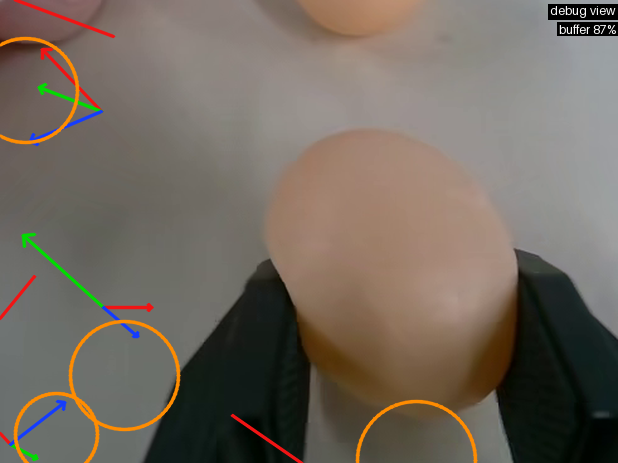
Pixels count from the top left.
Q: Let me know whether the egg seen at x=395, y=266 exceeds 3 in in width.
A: No
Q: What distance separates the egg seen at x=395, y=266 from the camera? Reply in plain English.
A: The camera is 2.7 in from the egg seen at x=395, y=266.
